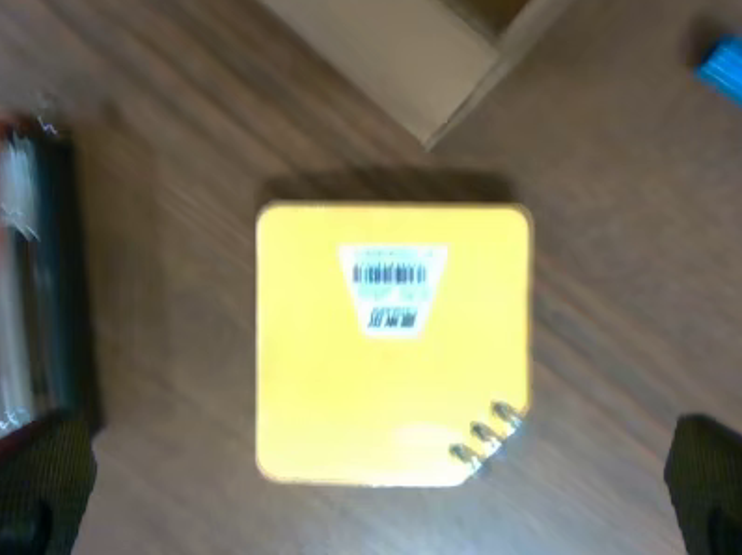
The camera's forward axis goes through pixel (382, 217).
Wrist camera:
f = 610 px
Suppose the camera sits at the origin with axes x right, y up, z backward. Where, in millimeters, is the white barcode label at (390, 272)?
(2, -16, -174)
